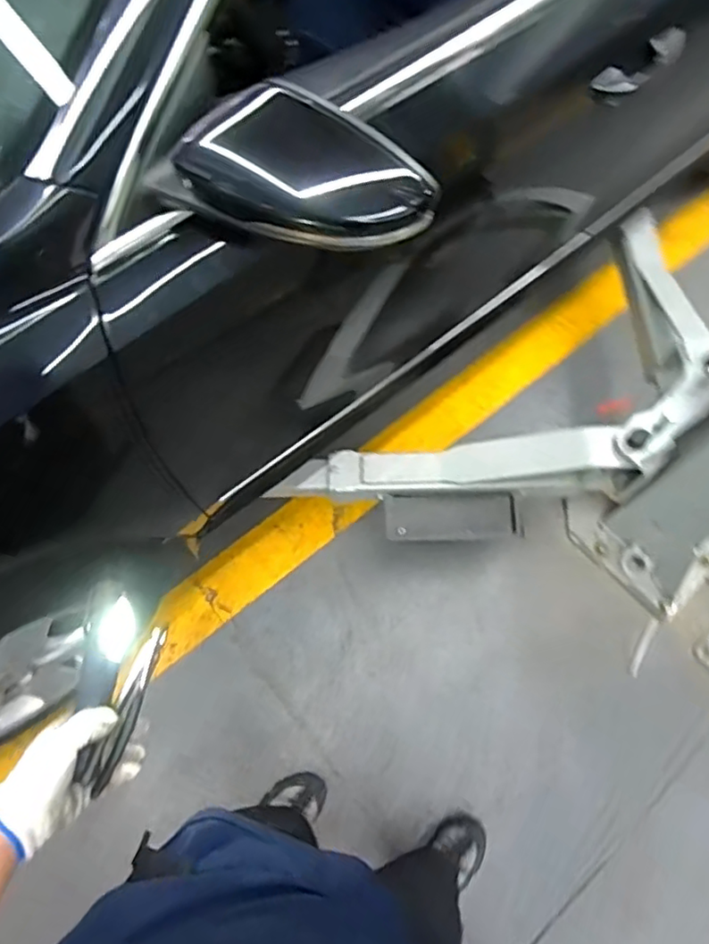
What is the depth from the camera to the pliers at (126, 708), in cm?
65.9
